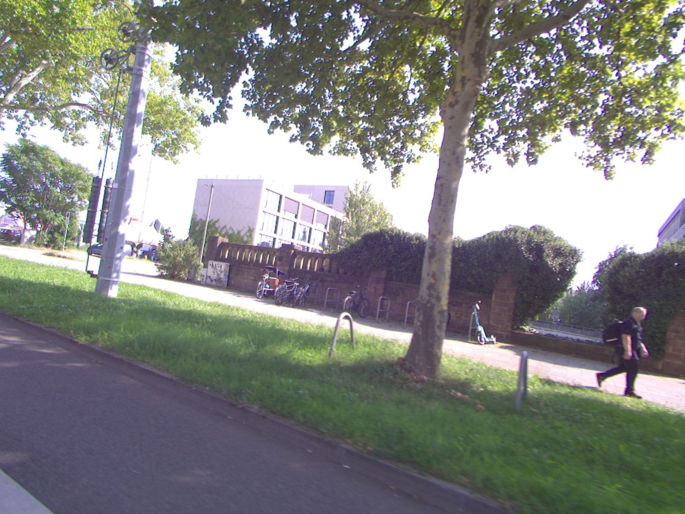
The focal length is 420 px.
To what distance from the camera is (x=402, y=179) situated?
11.0 meters

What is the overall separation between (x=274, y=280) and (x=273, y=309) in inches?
167

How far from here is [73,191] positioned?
124 feet

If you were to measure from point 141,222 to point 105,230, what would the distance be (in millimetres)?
57438

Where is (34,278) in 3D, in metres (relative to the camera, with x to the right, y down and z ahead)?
(-8.05, 0.54, 10.84)

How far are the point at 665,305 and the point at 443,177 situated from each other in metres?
9.89

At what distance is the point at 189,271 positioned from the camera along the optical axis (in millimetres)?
21568

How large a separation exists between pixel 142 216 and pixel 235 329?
62311 millimetres

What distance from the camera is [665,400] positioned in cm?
786

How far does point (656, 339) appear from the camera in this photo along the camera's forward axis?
1207cm

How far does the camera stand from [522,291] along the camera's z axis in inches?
552

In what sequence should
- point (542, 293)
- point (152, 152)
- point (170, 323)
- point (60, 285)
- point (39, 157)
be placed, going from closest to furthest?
1. point (170, 323)
2. point (60, 285)
3. point (542, 293)
4. point (152, 152)
5. point (39, 157)

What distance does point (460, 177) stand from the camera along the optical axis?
20.3 ft

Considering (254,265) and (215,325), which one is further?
(254,265)

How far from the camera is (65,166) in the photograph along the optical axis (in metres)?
37.7

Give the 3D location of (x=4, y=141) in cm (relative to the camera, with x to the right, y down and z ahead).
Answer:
(-2938, -965, 3630)

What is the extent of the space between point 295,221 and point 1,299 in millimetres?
63329

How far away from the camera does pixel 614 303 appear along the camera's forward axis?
46.1 ft

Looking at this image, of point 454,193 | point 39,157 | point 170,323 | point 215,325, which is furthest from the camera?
point 39,157

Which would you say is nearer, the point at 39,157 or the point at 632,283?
the point at 632,283

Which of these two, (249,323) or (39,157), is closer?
(249,323)

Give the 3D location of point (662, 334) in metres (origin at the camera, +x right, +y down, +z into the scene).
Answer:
(8.95, 2.10, 11.97)

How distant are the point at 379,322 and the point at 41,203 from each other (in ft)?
128
